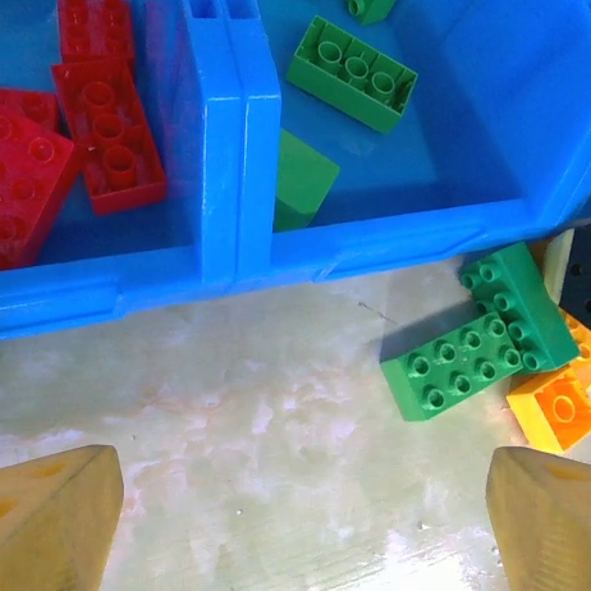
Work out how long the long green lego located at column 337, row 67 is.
6.5 centimeters
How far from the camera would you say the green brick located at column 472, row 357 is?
24.3 centimeters
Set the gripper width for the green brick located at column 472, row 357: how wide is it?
3.0 centimeters
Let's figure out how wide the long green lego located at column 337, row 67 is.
3.7 centimeters
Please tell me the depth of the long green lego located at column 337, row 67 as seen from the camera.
25.9 centimeters
